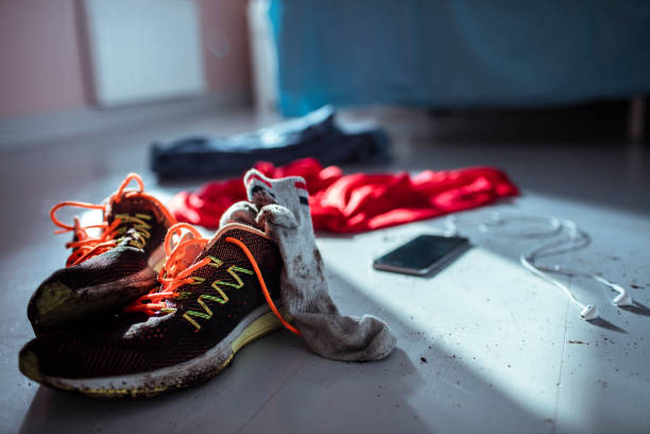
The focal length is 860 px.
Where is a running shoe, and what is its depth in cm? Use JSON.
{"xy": [174, 321], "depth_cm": 72.3}
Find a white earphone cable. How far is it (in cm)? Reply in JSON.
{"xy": [545, 251], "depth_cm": 96.9}
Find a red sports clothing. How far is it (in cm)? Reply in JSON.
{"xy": [359, 194], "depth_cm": 116.1}
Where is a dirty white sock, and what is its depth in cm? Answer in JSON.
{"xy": [306, 271], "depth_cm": 78.7}
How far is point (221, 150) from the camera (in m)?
1.493
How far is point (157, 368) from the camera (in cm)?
70.1
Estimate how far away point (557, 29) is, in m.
1.552
